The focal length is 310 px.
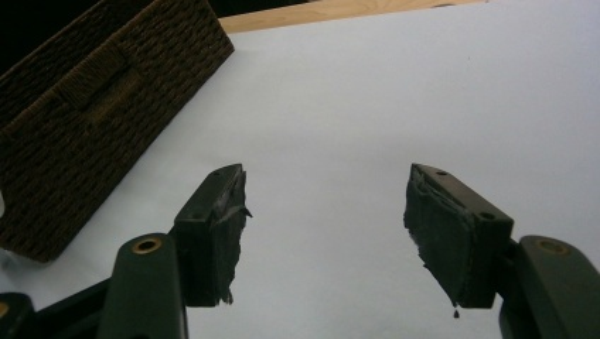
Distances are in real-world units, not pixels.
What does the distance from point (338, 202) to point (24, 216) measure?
320 millimetres

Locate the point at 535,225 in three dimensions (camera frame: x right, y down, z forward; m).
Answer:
(0.138, 0.033, 0.178)

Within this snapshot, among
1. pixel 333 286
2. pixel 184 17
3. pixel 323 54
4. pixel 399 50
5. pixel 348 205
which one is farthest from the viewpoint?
pixel 184 17

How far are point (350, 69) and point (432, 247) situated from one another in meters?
0.28

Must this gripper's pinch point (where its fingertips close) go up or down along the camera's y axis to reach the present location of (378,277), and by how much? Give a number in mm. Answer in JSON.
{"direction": "down", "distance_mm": 63}

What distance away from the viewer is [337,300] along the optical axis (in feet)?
0.65

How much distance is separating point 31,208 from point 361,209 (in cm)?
33.3

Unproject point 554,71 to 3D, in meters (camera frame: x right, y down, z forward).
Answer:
(0.193, -0.074, 0.232)

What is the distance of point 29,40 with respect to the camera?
85.2 centimetres

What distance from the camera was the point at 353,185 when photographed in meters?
0.24

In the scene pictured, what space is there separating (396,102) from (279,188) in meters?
0.13

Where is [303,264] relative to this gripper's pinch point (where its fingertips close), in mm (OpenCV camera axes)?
(-6, 62, 109)

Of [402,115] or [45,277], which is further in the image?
[45,277]

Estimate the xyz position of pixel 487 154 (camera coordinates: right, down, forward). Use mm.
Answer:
(132, -10, 215)

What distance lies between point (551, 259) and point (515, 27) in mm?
293

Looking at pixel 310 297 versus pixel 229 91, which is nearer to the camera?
pixel 310 297

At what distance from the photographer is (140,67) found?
1.213 feet

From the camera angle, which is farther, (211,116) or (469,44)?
(211,116)

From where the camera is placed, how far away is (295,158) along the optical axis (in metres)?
0.29

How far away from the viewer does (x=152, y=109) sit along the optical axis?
0.39 meters

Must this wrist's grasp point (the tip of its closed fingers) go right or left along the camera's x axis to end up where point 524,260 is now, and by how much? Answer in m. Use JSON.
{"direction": "right", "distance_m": 0.038}

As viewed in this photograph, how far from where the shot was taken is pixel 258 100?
0.37 metres

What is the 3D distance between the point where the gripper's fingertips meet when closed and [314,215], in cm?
13.3

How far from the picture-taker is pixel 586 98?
210 millimetres

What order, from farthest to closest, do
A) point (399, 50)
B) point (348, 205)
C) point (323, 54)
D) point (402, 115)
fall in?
point (323, 54), point (399, 50), point (402, 115), point (348, 205)

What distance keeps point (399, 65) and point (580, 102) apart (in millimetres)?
144

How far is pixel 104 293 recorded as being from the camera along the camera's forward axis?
0.211 ft
